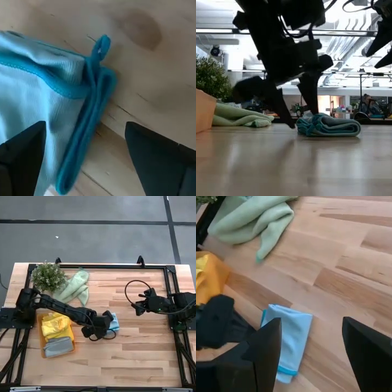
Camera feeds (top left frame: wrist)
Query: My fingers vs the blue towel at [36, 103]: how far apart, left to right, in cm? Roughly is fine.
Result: 4 centimetres left, roughly.
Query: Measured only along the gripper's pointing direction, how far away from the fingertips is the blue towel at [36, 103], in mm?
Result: I'd say 18 millimetres.
